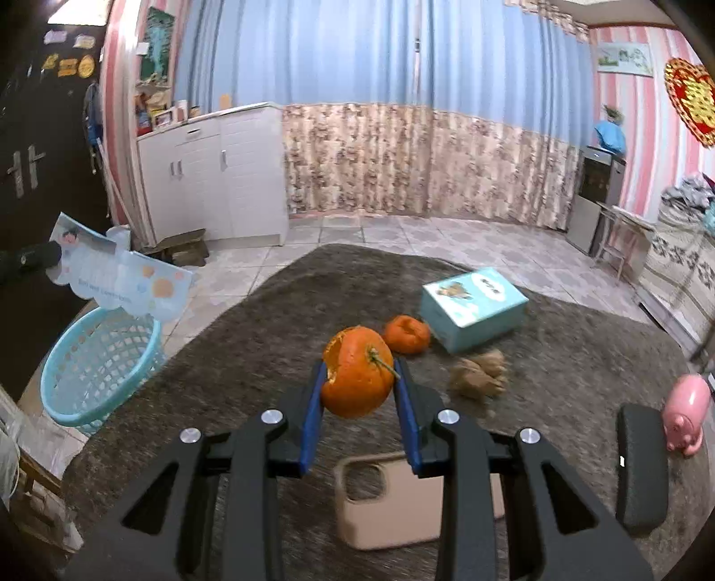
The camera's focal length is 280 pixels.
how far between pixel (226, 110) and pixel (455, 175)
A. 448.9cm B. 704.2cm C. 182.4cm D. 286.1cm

C

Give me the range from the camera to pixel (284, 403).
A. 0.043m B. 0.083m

B

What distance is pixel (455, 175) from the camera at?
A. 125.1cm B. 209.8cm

B

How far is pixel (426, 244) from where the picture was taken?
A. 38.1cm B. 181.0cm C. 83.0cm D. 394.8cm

B

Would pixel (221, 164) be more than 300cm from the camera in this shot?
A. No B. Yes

A

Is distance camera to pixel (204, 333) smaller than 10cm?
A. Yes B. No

B

